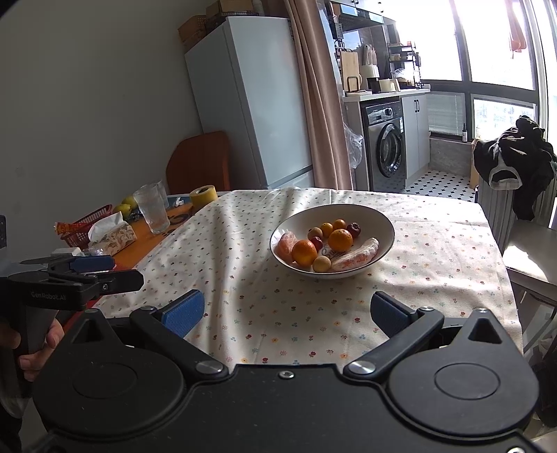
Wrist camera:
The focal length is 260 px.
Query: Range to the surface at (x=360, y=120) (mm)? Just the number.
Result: 1580
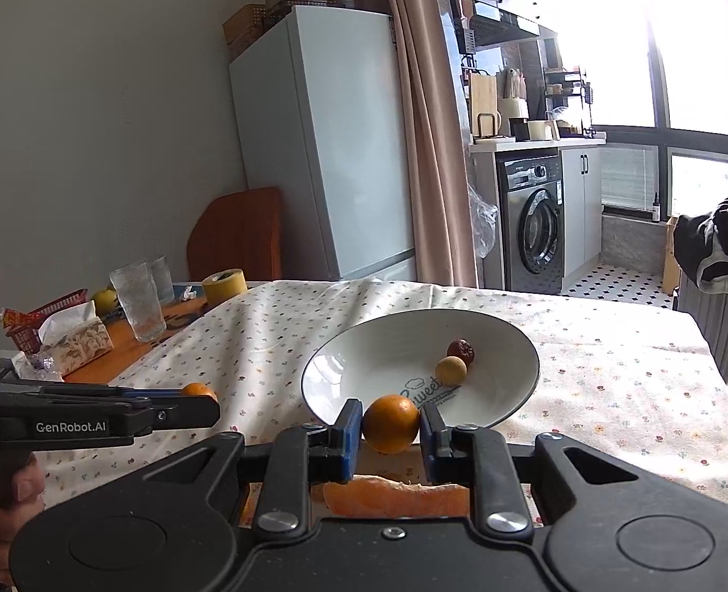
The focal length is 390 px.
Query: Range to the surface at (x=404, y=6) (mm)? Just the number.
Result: 1087
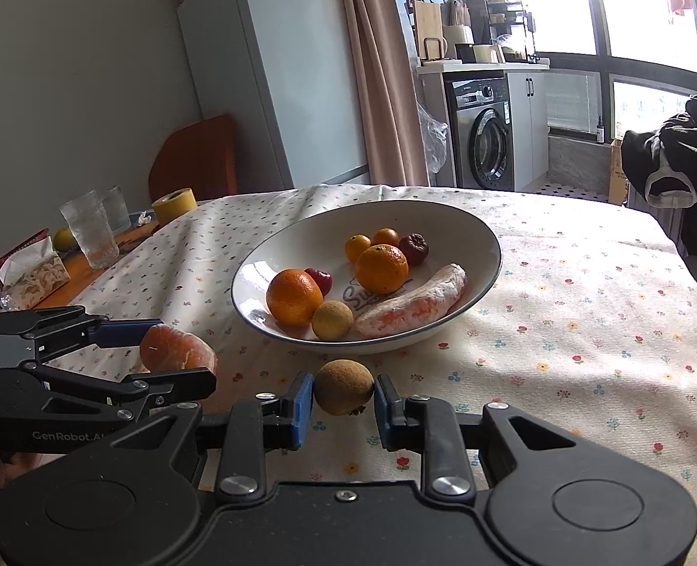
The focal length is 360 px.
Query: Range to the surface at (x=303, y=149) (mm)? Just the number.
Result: 1069
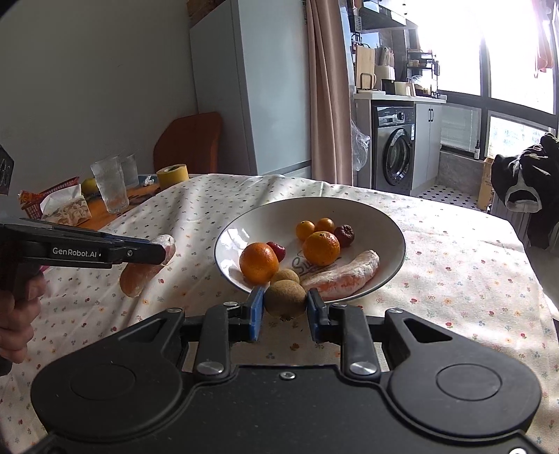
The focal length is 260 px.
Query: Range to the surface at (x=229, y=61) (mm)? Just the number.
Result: 933
